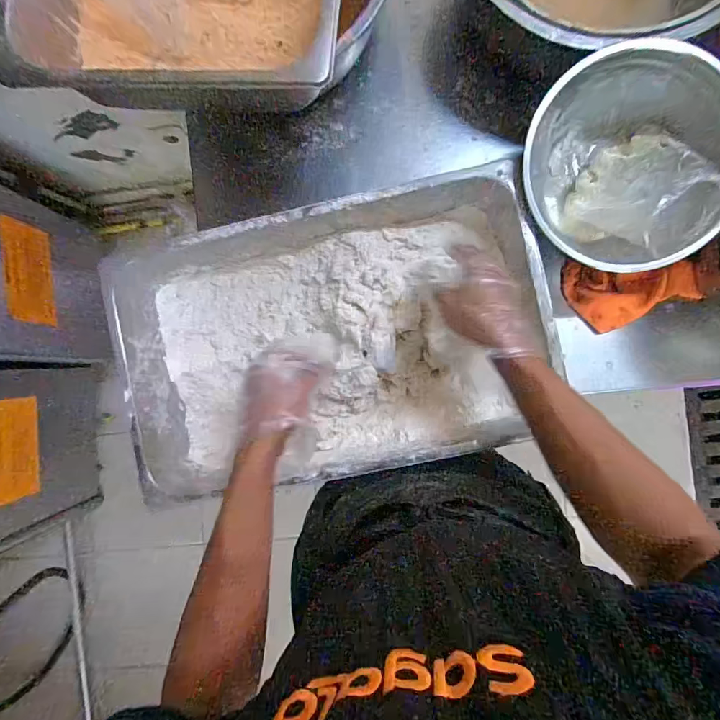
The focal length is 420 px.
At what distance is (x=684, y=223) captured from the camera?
487mm

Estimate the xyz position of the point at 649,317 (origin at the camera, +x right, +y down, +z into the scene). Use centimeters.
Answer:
(38.3, -5.7, 56.0)

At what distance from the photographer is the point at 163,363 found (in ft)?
1.952

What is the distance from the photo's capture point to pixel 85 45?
47.0 centimetres

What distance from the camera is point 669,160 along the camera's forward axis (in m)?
0.476

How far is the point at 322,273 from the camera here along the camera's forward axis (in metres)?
0.581

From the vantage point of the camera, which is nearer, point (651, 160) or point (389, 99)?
point (651, 160)

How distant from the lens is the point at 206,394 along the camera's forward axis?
607mm

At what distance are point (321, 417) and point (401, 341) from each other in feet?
0.505

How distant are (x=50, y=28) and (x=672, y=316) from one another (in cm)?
78.9

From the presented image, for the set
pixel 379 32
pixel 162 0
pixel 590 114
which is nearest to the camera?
pixel 162 0

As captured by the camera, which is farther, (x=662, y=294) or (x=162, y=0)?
(x=662, y=294)

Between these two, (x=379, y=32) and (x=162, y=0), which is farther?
(x=379, y=32)

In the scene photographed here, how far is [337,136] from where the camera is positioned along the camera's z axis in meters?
0.602

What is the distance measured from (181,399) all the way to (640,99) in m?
0.694

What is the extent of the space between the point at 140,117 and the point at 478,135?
93.0cm

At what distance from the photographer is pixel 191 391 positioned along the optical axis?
0.609 metres

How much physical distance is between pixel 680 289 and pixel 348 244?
432 millimetres

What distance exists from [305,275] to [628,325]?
440mm

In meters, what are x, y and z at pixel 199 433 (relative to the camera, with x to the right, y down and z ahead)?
(-0.228, 0.104, 0.603)

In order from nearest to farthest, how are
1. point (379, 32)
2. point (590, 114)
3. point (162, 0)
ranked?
point (162, 0) < point (590, 114) < point (379, 32)

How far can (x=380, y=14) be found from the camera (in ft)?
1.922

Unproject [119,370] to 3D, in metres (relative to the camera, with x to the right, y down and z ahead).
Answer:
(-0.297, 0.013, 0.524)
